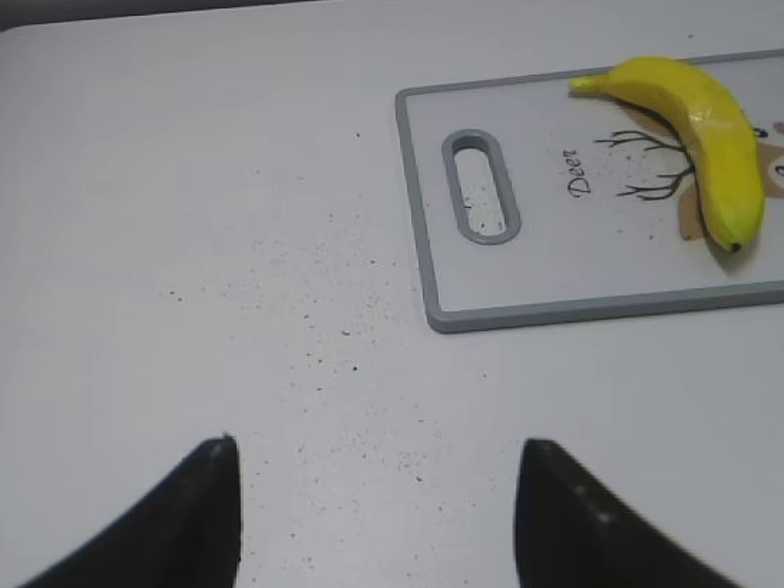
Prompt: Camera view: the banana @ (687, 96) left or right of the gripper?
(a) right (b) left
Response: (a) right

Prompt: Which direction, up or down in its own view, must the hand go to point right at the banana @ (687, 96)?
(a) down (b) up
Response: (b) up

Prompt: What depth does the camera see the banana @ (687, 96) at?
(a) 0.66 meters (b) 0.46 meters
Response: (b) 0.46 meters

